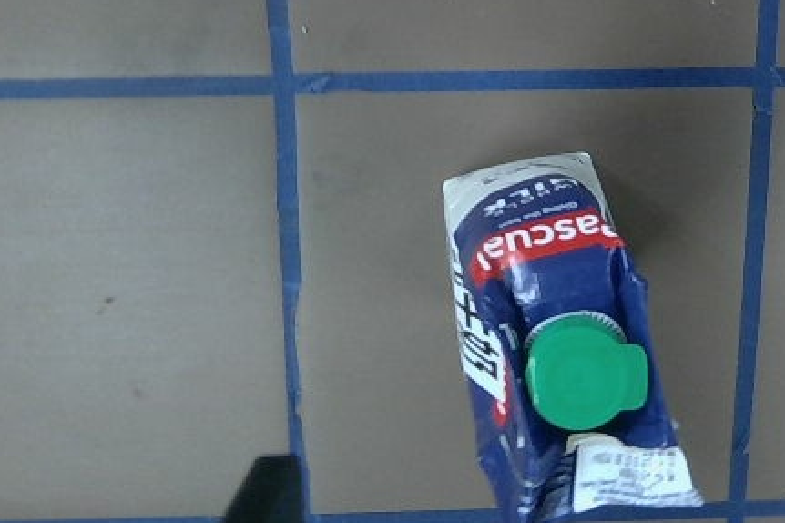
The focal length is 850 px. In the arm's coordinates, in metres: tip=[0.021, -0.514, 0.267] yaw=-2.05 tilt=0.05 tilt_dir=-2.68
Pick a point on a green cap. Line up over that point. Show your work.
Green cap: pixel (587, 374)
Spot straight below the gripper: (522, 325)
Error right in the image ≈ 0.017 m
Error up in the image ≈ -0.011 m
Image right, in the arm's axes = (cos(yaw), sin(yaw)) = (cos(-2.05), sin(-2.05)) = (-0.461, -0.887)
Image up, in the arm's axes = (-sin(yaw), cos(yaw)) = (0.887, -0.461)
Move = error right × image right + error up × image up = 0.017 × (-0.461, -0.887) + (-0.011) × (0.887, -0.461) = (-0.018, -0.010) m
Goal = tip + move = (0.021, -0.514) + (-0.018, -0.010) = (0.003, -0.524) m
Distance to move = √((-0.018)² + (-0.010)²) = 0.021 m
Lined up already (within 0.02 m)? 0.021 ≥ 0.02, so no
